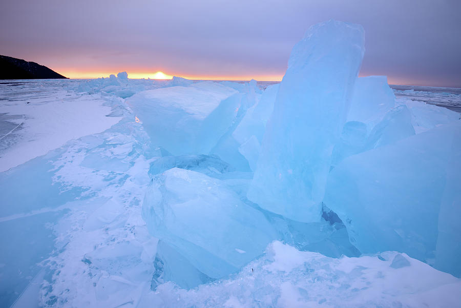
### how long is the thing, the large ice block seen at <308, 120>
around 125 centimeters

### Camera-to-large ice block seen at <308, 120> range?
around 142 centimeters

